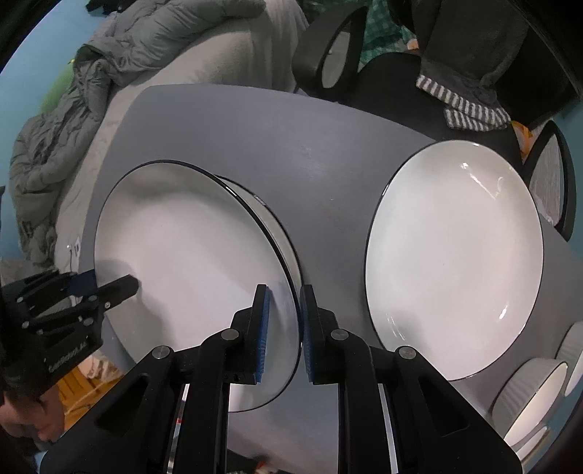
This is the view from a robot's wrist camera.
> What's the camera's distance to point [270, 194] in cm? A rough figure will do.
16 centimetres
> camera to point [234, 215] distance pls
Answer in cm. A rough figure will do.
12 centimetres
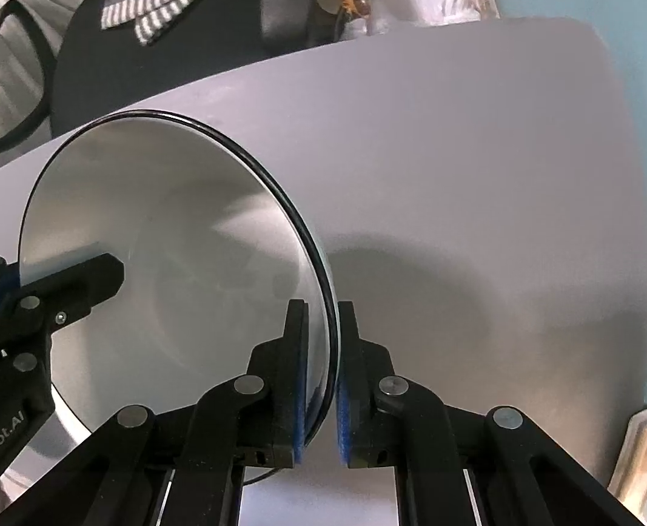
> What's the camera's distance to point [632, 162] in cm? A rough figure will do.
17 centimetres
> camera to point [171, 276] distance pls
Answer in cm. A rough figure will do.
14 centimetres
